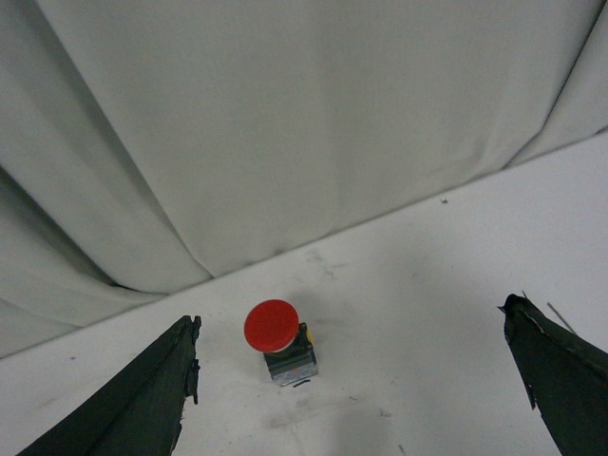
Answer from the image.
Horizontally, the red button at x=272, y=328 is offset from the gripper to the left.
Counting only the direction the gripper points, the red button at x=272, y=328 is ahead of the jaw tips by 10.9 cm.
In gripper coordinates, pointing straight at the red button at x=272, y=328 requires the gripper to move down.
